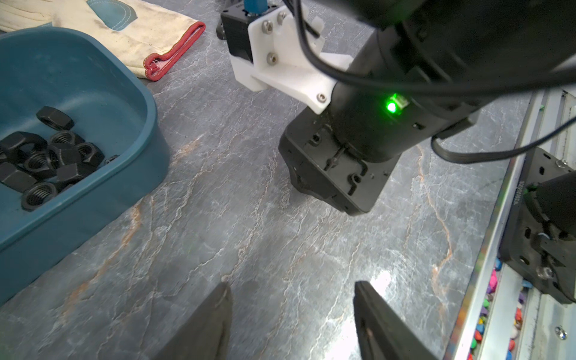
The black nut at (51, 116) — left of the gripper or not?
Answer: yes
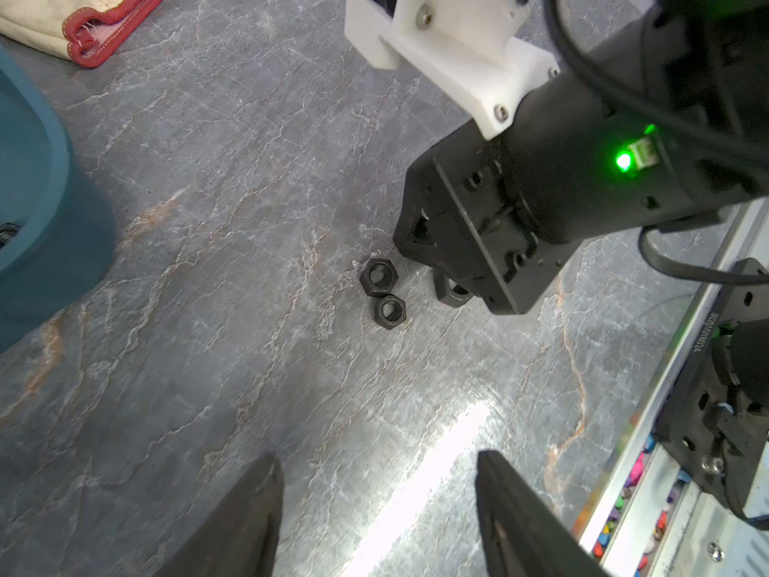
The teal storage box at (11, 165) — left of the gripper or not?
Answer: yes
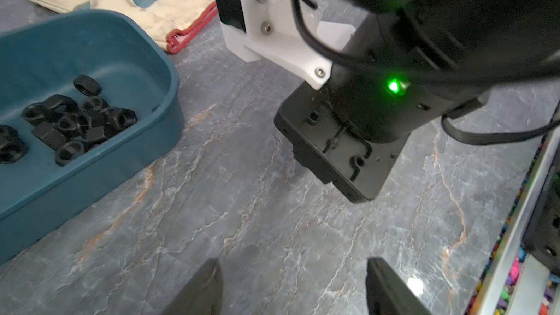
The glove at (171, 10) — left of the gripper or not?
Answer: yes
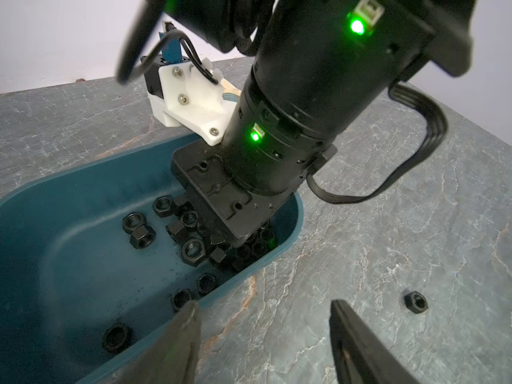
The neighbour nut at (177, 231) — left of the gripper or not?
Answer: yes
